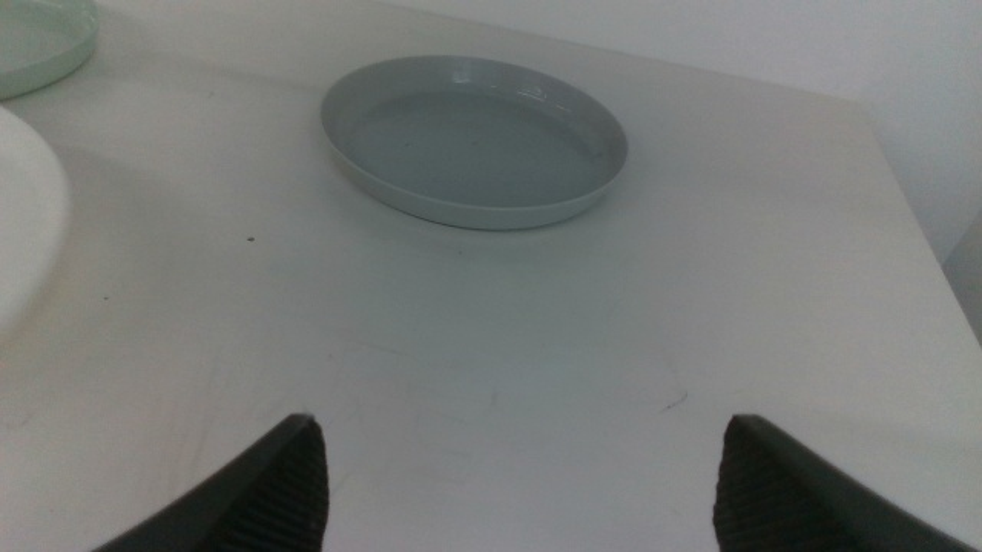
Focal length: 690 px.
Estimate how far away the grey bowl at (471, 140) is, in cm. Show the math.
Physical span ≈ 17.8 cm
Opposite edges: (324, 124), (623, 161)
Span in the image = √((623 − 324)² + (161 − 124)²) = 301 px
Depth = focal length × physical span ÷ span in the image = 690 × 17.8 ÷ 301 = 40.8 cm
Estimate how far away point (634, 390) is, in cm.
29.1
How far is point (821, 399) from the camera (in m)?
0.30
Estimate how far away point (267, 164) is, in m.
0.39
